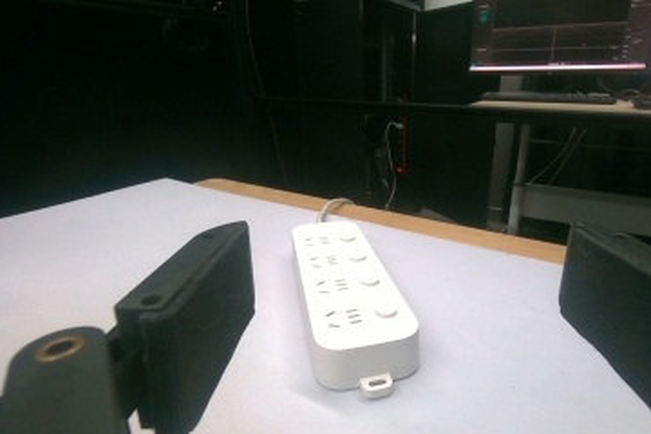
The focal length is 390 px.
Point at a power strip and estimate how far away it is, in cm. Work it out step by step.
Position in the image: (355, 299)
Opposite edges: (302, 307), (399, 292)
Span in the image = √((399 − 302)² + (307 − 292)²) = 98 px
Physical span ≈ 7.4 cm
Distance from the camera = focal length × physical span / span in the image = 390 × 7.4 / 98 = 29.4 cm
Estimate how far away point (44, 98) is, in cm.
102.2
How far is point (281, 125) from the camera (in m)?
1.651
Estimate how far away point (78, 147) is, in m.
1.114
